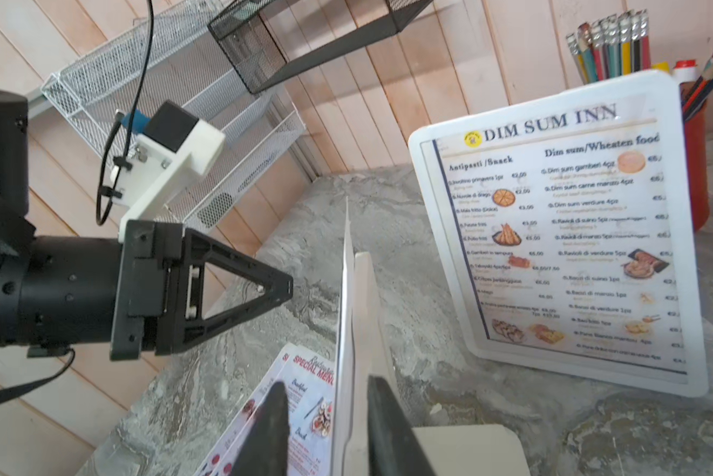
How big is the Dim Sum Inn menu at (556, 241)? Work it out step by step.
True size ≈ 22.1 cm
Opposite edges: (542, 99), (569, 373)
Apparent size = sqrt((569 - 542)^2 + (373 - 99)^2) = 275 px
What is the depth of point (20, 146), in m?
0.18
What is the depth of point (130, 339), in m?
0.18
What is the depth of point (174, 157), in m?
0.23
